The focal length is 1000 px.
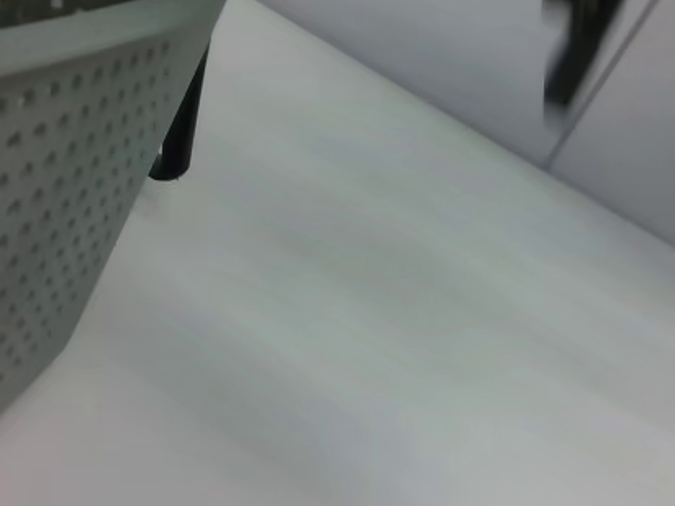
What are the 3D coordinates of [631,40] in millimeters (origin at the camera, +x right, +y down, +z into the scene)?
(241, -175, 842)

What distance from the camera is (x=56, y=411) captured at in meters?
0.343

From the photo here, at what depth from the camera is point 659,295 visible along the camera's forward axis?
0.751 metres

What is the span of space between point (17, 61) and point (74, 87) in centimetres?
4.8

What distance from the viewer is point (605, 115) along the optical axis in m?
0.867

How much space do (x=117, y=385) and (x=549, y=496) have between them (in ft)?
0.662

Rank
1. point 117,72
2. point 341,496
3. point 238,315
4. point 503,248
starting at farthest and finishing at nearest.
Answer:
point 503,248
point 238,315
point 341,496
point 117,72

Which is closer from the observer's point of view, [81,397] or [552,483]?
[81,397]

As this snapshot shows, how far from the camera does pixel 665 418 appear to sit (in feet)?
1.888

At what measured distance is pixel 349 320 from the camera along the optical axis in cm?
49.6

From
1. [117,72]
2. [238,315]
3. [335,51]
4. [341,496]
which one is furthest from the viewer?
[335,51]

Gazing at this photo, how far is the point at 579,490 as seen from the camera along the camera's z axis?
46.3 cm

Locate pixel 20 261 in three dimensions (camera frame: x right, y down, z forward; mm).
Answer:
(-81, 2, 252)

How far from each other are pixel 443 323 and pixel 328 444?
0.159 meters

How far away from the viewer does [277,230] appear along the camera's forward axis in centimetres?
54.2

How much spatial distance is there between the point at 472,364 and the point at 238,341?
5.63 inches

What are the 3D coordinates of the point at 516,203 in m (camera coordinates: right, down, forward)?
(0.137, -0.038, 0.774)

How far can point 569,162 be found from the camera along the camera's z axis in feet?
2.921

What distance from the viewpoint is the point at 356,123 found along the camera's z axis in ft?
2.476

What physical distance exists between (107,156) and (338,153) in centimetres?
41.8

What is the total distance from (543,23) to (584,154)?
0.387ft

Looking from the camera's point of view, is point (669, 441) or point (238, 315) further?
point (669, 441)

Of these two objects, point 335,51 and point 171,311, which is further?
point 335,51
